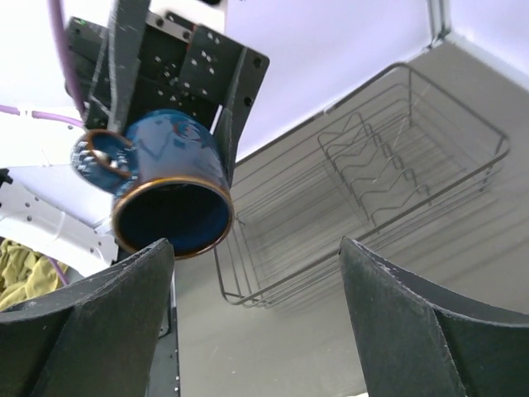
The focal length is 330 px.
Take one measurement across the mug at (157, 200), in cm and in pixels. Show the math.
True size ≈ 8.3 cm
Endpoints: (134, 123), (175, 257)
Size in the image = sqrt((175 - 134)^2 + (257 - 123)^2) = 140 px
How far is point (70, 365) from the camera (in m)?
0.068
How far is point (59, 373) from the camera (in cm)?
6.5
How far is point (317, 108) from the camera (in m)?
0.788
